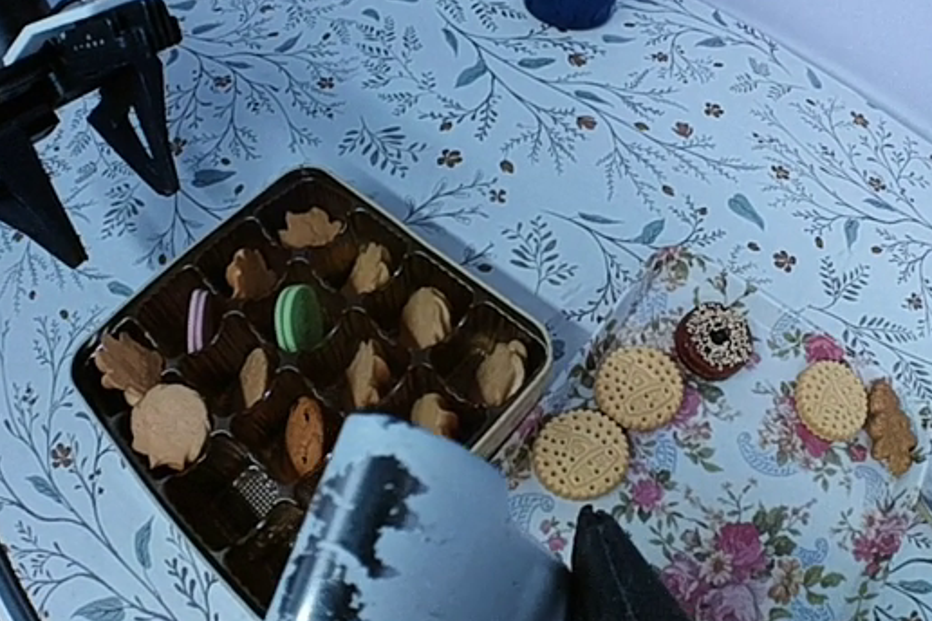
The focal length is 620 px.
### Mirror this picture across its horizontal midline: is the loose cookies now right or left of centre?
right

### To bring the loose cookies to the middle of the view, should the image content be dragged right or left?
left

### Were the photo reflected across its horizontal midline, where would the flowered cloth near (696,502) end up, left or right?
right

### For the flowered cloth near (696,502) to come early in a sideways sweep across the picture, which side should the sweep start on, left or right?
right

